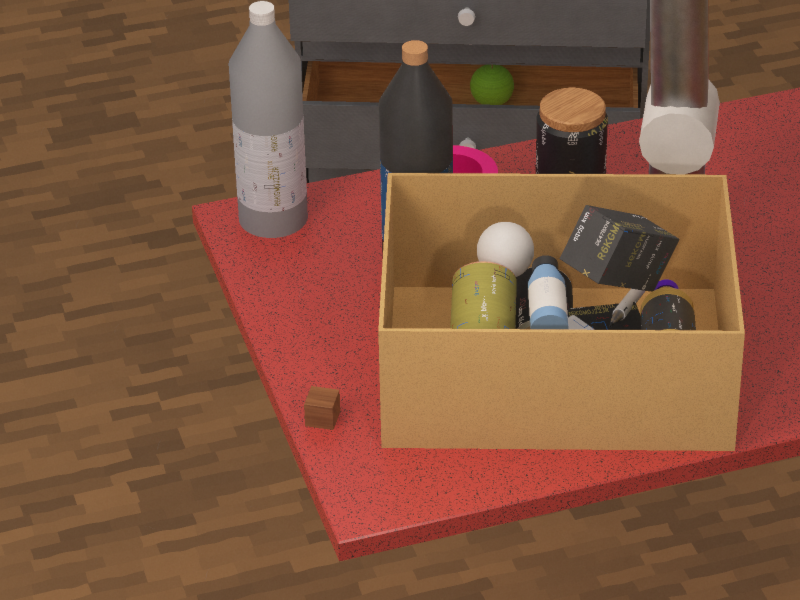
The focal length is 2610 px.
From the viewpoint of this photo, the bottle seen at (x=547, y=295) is 9.6ft away.
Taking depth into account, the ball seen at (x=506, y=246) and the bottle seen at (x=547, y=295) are 0.4ft apart.
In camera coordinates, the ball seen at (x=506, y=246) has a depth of 9.8ft.
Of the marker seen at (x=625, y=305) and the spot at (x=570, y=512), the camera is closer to the marker seen at (x=625, y=305).
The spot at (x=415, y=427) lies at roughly 9.7ft from the camera.
